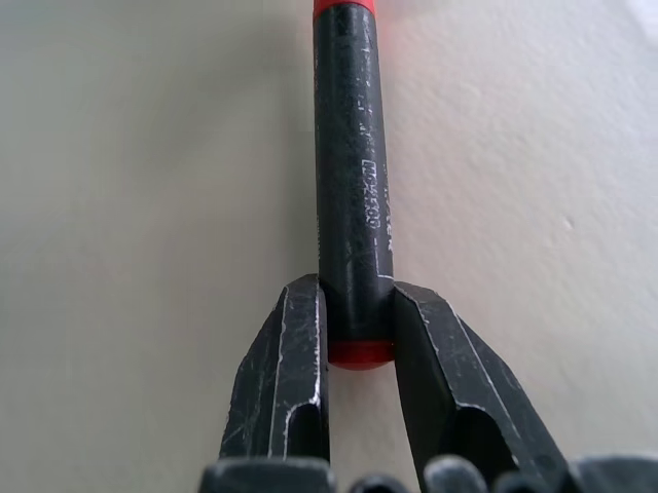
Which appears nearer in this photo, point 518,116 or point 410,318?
point 410,318

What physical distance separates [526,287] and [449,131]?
0.049 metres

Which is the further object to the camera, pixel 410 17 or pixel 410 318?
pixel 410 17

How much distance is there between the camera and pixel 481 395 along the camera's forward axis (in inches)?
2.38

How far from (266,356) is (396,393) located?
0.046 metres

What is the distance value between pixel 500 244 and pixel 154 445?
10.2 cm

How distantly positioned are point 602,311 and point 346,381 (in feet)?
0.220

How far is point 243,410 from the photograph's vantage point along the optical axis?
0.195ft

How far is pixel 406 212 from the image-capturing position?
11.1 centimetres

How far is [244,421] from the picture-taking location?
5.8 centimetres

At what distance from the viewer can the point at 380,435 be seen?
0.314 feet

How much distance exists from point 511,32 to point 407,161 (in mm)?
59

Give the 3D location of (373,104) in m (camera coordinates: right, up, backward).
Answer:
(0.012, 0.035, -0.100)

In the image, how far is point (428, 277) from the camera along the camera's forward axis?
0.106 meters

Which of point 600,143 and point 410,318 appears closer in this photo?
point 410,318

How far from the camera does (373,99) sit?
0.101 meters

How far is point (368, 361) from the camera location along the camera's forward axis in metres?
0.086

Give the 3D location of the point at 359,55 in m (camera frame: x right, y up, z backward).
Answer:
(0.009, 0.049, -0.102)

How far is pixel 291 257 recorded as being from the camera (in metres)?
0.113

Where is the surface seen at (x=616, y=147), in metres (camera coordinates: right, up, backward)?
(0.085, 0.029, -0.116)

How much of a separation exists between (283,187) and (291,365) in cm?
6.5
